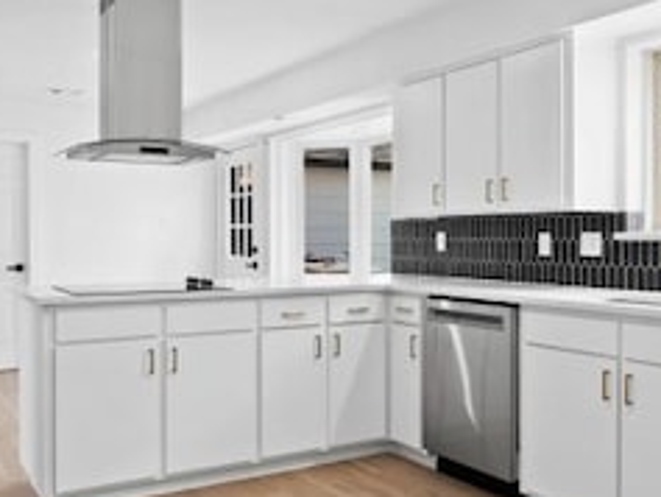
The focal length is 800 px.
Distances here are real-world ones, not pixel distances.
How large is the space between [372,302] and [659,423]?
1710mm

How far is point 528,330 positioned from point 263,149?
4.13m

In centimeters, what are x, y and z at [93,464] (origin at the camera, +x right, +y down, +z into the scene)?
(-102, 92, 340)

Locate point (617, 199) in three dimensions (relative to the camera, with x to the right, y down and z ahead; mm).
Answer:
(1335, -230, 3739)

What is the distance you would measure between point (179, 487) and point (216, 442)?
254mm

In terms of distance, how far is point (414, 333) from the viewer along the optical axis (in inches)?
161

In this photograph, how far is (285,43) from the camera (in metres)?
5.11

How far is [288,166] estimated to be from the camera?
22.7 feet

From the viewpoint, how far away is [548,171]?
373cm

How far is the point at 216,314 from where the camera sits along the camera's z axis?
371 centimetres

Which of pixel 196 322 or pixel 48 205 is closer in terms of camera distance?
pixel 196 322

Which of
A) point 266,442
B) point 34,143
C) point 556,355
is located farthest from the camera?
point 34,143

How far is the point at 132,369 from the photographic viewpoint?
3486 mm

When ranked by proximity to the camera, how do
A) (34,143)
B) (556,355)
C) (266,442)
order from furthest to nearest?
(34,143) → (266,442) → (556,355)

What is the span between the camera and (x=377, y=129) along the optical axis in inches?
242

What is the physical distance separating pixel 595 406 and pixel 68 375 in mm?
2135

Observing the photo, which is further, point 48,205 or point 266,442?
point 48,205

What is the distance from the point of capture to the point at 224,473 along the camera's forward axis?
12.4 ft

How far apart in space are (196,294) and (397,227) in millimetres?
2070

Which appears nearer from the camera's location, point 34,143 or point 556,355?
point 556,355

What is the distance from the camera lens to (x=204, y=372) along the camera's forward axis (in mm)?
3682

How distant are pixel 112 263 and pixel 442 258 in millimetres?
3553

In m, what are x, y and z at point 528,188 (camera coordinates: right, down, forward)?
(0.94, -0.29, 3.83)
